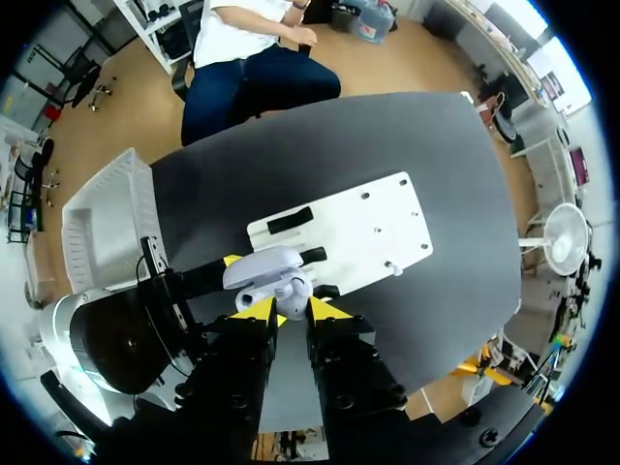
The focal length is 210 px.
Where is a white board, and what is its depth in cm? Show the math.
Pixel: (364, 232)
Edge pixels: (326, 197), (358, 288)
Apparent size = √((358 - 326)² + (288 - 197)²) = 96 px
Physical size ≈ 15.8 cm
Depth = focal length × physical size / apparent size = 210 × 15.8 / 96 = 34.6 cm
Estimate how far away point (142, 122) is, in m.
1.153
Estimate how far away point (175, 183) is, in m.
0.336
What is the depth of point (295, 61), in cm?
59.7
